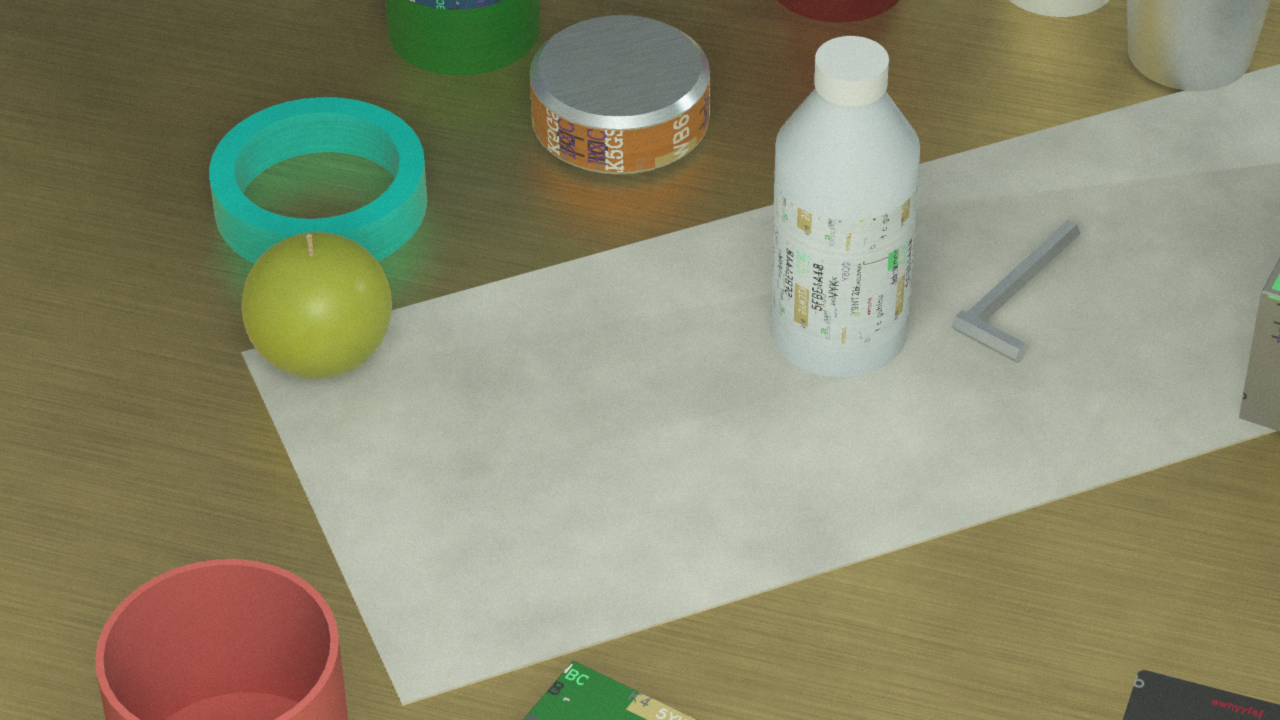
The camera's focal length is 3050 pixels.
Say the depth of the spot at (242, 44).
1.51 m

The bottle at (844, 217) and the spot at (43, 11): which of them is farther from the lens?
the spot at (43, 11)

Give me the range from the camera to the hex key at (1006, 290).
1.36 m

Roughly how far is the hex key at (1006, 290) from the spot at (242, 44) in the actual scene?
0.41 m

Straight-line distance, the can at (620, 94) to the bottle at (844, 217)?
0.19 m

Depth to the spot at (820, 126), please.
1.26 m

